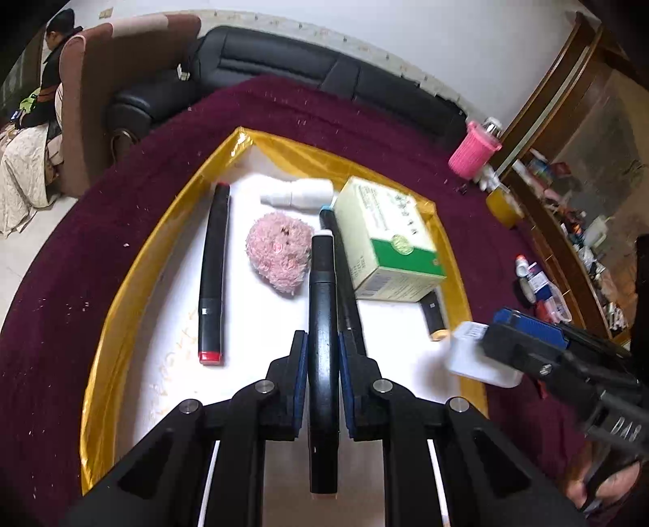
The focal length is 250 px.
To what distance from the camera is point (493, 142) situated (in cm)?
43.3

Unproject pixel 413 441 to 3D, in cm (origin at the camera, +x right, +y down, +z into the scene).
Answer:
(2.4, 4.5, 5.2)

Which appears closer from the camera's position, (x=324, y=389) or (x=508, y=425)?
(x=324, y=389)

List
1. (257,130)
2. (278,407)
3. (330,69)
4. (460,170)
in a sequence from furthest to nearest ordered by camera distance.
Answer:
(330,69) → (460,170) → (257,130) → (278,407)

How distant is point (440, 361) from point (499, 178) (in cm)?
164.4

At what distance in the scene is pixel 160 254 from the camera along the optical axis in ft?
0.405

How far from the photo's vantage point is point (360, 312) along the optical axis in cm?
18.3

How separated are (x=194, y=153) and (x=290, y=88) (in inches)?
15.64

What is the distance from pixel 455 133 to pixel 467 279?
4.912 ft

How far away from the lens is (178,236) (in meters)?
0.149

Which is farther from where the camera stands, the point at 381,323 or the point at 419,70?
the point at 419,70

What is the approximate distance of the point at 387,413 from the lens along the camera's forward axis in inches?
2.64

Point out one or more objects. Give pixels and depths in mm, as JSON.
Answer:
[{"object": "gold-walled tray", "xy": [134, 300], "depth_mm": 98}, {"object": "white bottle", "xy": [300, 193], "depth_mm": 209}, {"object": "charger", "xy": [479, 361], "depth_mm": 111}, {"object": "black sofa", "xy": [325, 77], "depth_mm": 1055}, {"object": "pink fluffy toy", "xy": [278, 253], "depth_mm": 153}, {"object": "red-tipped black marker", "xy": [213, 272], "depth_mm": 143}]

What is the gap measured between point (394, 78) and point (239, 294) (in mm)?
1595

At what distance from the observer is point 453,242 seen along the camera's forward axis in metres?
0.313

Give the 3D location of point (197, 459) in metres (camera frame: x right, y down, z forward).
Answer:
(-0.035, 0.052, 0.049)

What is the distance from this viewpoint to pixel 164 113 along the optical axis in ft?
2.534

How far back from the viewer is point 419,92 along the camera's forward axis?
115.9cm
